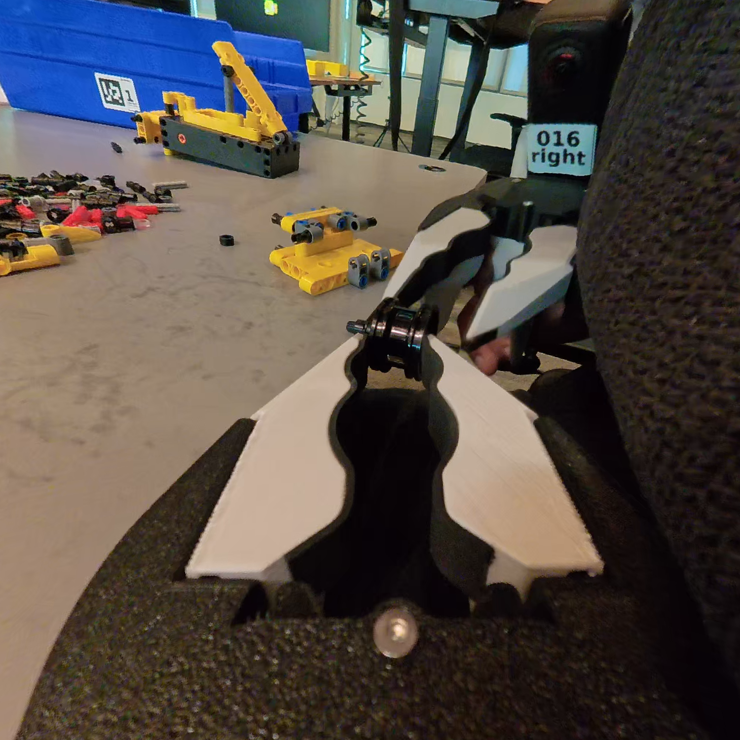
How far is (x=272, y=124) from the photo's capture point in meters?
0.353

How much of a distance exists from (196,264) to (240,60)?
0.815 feet

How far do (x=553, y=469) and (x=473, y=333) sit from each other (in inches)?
3.15

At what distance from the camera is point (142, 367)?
0.138 meters

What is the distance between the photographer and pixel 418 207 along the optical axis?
339 mm

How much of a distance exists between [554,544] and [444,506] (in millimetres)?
19

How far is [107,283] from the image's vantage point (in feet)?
0.595

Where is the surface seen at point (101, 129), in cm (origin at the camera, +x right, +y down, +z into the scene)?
(-27.7, -25.0, 44.5)

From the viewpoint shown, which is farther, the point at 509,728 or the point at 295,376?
the point at 295,376

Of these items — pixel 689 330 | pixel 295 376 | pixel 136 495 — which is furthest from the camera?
pixel 295 376

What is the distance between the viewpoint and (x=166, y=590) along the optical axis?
0.062 metres

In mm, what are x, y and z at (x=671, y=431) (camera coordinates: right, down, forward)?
(50, 10, 62)

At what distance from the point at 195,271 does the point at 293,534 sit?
0.549ft

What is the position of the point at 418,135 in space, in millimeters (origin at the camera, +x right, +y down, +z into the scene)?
(200, -916, 1573)

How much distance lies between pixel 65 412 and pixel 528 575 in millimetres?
127

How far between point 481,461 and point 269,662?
0.167 feet

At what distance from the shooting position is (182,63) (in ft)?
1.356

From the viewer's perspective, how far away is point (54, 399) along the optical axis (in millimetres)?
122

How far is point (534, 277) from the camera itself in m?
0.163

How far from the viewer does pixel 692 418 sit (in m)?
0.059

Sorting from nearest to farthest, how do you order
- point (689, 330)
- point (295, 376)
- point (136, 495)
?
point (689, 330) < point (136, 495) < point (295, 376)

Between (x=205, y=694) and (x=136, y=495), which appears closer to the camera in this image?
(x=205, y=694)

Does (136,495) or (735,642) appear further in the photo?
(136,495)
